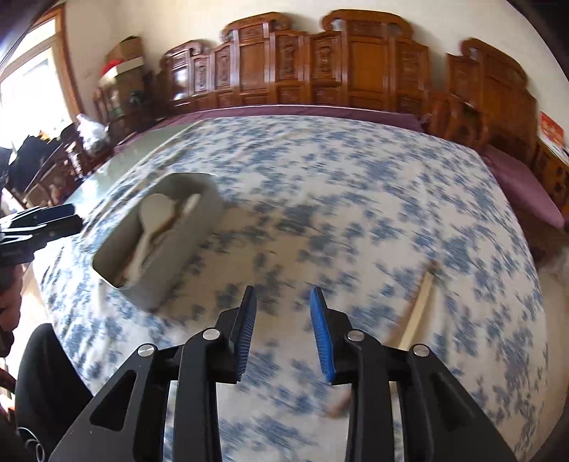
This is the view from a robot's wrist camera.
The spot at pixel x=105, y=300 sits 0.23 metres from the camera.
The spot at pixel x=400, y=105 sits 0.90 metres from the camera.
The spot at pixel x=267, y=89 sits 1.14 metres from the camera.
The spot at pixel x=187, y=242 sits 0.26 metres from the camera.
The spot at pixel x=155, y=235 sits 0.29 metres from the camera.
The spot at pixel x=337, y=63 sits 0.90 metres from the camera.
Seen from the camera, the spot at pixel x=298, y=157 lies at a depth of 0.41 metres.
